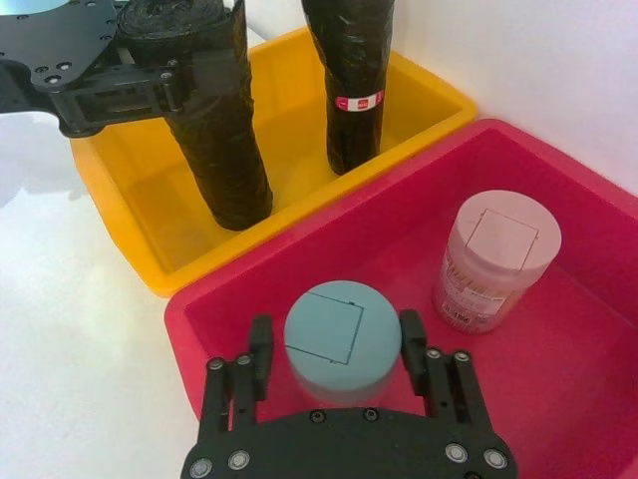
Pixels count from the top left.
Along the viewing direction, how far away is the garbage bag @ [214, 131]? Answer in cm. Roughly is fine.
21cm
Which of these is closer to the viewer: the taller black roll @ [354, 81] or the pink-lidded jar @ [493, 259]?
the pink-lidded jar
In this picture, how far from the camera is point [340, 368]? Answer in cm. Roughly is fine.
16cm
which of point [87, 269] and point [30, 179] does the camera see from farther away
point [30, 179]
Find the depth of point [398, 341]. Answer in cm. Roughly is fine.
16cm
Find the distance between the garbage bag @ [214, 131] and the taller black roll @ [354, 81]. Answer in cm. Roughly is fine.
10cm
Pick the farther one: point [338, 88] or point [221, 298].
point [338, 88]
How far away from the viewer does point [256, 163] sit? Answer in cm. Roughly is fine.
26cm
